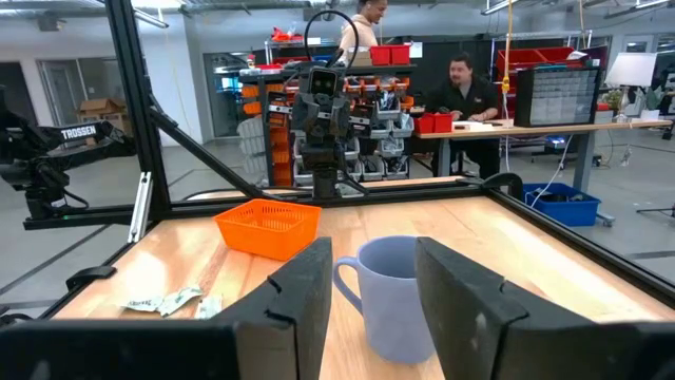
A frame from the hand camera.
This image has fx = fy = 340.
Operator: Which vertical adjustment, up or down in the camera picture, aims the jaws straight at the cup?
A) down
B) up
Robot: A
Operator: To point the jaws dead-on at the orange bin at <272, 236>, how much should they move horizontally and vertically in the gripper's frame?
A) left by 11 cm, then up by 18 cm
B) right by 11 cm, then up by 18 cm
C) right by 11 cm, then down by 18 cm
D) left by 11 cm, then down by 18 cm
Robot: D
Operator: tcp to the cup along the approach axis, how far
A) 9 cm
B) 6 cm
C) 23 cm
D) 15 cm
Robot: D
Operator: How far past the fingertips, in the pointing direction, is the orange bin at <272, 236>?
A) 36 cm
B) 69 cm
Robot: A
